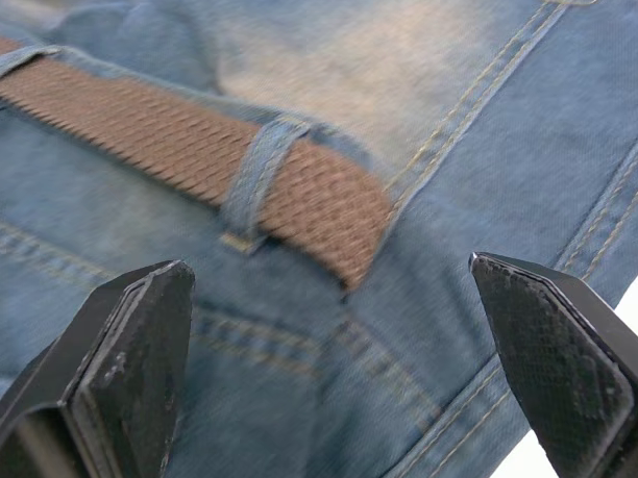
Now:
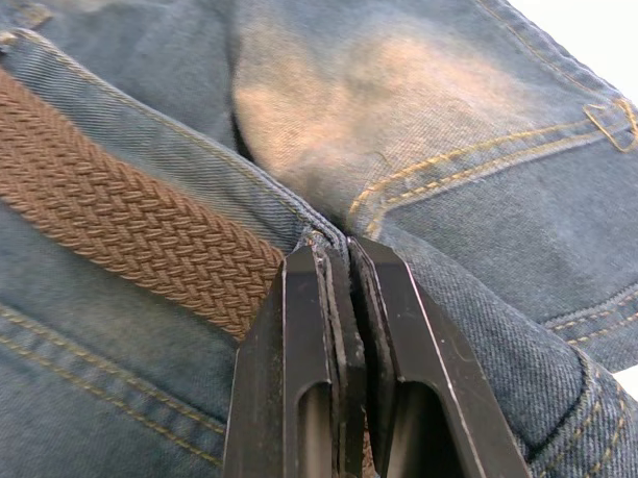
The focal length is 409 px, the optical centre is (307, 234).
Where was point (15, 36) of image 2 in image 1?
out of view
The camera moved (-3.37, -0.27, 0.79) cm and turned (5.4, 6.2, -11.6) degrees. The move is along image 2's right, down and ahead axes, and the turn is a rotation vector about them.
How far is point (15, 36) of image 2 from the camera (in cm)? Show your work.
Match in image 1: out of view, so can't triangulate
Depth by eye ~ 12.1 cm
